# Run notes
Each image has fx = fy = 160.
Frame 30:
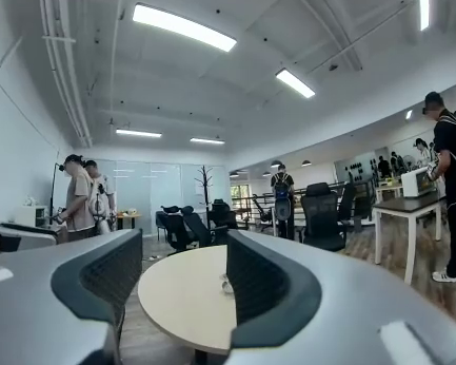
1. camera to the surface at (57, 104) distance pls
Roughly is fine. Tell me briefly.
About 1.7 m from the camera.
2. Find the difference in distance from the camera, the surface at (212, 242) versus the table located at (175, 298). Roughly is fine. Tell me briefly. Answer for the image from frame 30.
Approximately 2.0 m.
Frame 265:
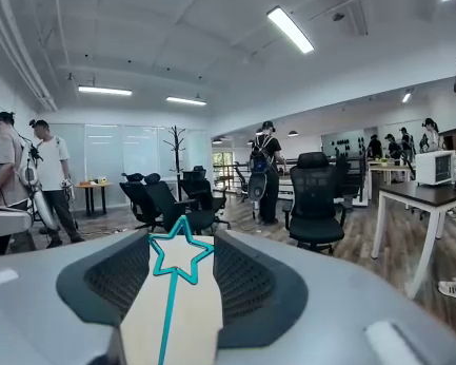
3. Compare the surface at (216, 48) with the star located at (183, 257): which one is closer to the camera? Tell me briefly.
The star located at (183, 257), it seems.
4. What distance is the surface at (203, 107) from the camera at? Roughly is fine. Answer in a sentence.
I'd say 5.5 m.
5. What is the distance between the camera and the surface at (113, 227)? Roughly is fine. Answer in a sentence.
That's 2.5 m.
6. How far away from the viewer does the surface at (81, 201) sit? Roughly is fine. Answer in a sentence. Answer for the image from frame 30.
It's roughly 1.2 m from the lens.
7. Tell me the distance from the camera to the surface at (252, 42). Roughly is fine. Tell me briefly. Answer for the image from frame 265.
Estimated at 2.8 m.
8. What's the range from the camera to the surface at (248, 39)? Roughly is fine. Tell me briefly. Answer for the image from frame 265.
Around 2.7 m.
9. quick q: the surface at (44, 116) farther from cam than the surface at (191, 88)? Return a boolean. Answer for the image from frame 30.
False
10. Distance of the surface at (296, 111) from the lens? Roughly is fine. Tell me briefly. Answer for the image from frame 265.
3.7 m from the camera.
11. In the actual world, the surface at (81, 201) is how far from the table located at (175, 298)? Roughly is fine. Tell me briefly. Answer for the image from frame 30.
Best guess: 1.4 m.
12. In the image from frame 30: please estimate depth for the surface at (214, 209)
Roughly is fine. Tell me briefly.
Close to 2.8 m.
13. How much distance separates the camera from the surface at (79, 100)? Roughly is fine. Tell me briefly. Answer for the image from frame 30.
Approximately 1.6 m.
